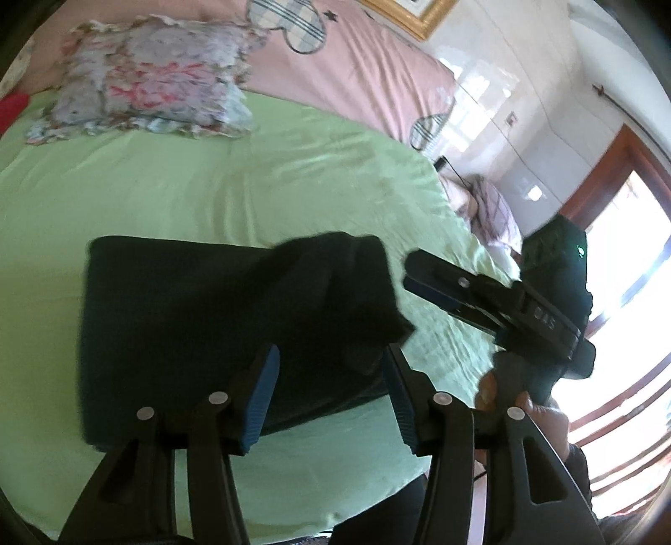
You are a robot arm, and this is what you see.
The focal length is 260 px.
shallower of the spot at (195, 197) and the spot at (231, 148): the spot at (195, 197)
the green bed sheet located at (218, 185) z distance from camera: 31.6 cm
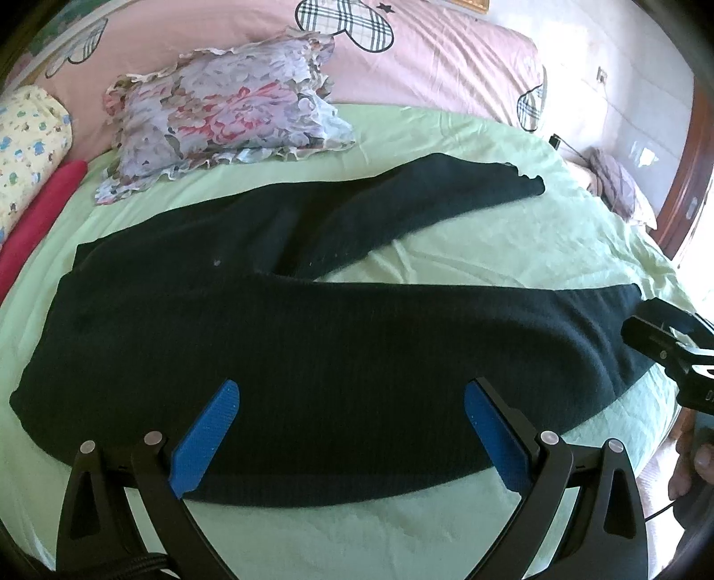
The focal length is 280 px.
shallower of the spot at (328, 139) and the green bed sheet located at (491, 250): the green bed sheet located at (491, 250)
the spot at (455, 413) z distance from camera: 14.3 cm
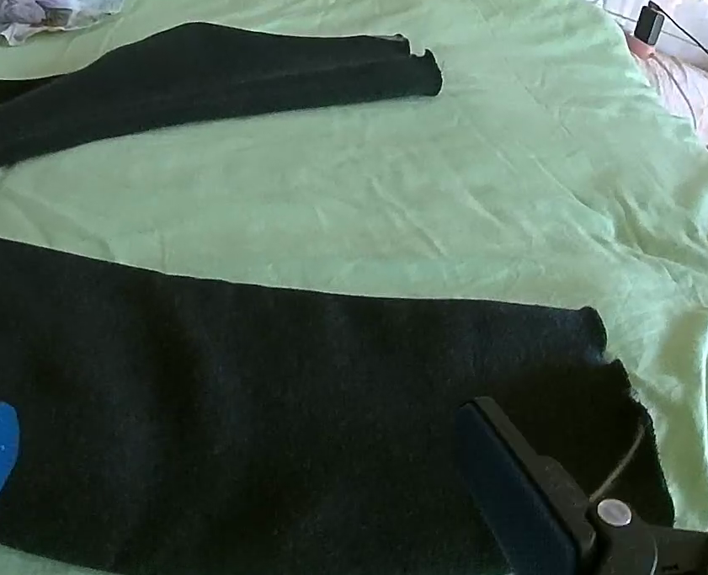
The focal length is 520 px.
shallower of the spot at (618, 538) and the spot at (284, 574): the spot at (618, 538)
the spot at (431, 379) z distance from camera: 18.1 cm
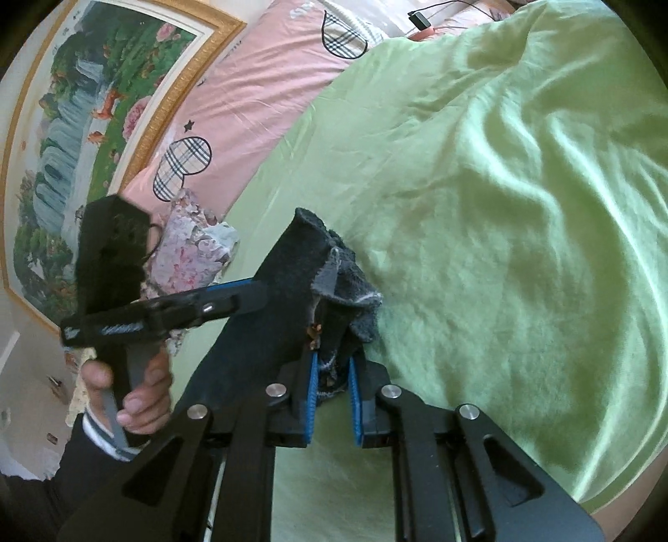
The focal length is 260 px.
shallower of the pants located at (267, 325) and the floral cushion located at (188, 242): the pants
the spot at (462, 124) z distance from camera: 11.8 cm
